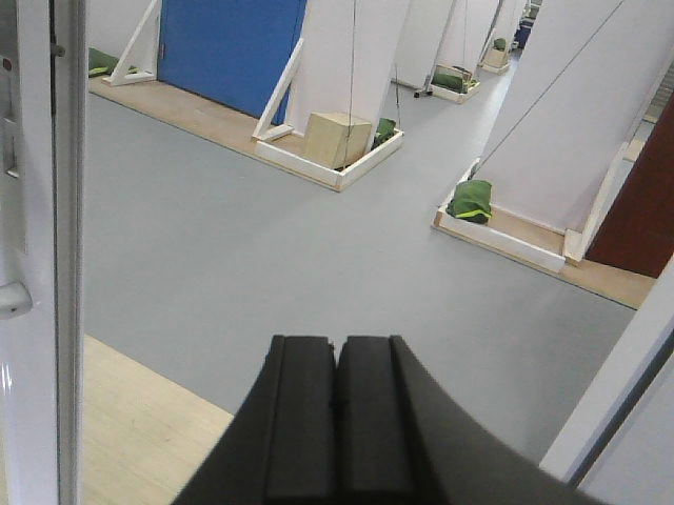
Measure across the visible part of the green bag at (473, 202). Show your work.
Physical span: about 19.8 cm
Edges: (450, 202), (489, 202)
Apparent span = 489 - 450 = 39 px
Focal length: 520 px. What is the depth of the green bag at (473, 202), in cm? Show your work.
Distance from the camera = focal length * physical span / apparent span = 520 * 19.8 / 39 = 264.0 cm
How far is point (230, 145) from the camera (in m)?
2.930
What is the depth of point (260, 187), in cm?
258.1
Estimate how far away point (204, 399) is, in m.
1.359
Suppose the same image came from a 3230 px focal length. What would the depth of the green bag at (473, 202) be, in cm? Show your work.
Distance from the camera = focal length * physical span / apparent span = 3230 * 19.8 / 39 = 1639.8 cm
